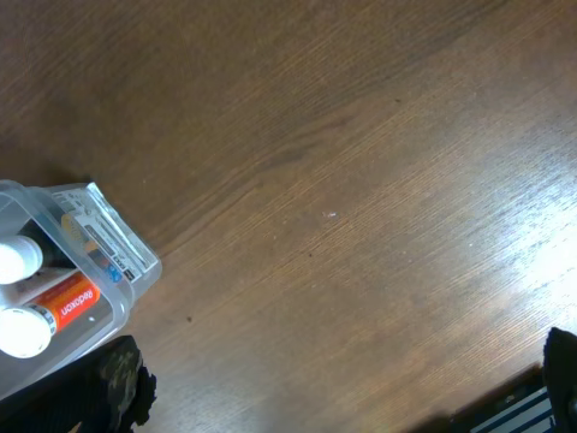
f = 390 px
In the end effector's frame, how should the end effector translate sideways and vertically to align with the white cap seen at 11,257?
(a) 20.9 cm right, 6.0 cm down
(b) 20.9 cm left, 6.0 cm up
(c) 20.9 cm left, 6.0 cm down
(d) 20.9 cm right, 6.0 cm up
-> (c) 20.9 cm left, 6.0 cm down
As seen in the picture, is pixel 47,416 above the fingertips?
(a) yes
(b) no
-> (b) no
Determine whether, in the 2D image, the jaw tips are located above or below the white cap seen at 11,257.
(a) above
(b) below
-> (b) below
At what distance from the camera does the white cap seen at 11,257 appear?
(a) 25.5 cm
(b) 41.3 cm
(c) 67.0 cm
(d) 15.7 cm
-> (a) 25.5 cm
